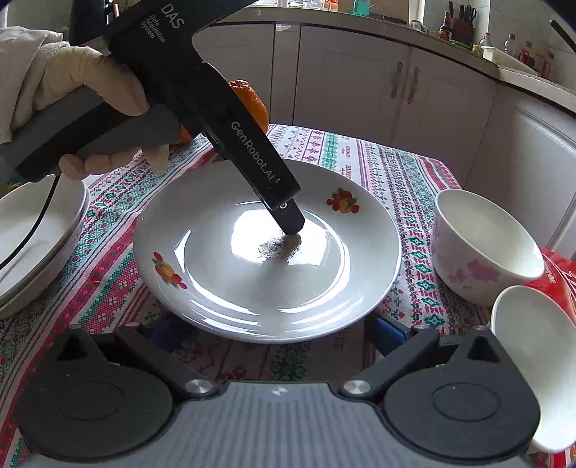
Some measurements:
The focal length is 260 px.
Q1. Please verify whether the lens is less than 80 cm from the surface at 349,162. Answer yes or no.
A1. Yes

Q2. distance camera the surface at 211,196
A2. 22.3 cm

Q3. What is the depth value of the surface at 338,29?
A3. 65.6 cm

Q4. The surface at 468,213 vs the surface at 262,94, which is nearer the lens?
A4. The surface at 468,213

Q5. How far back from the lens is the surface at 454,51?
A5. 57.3 cm

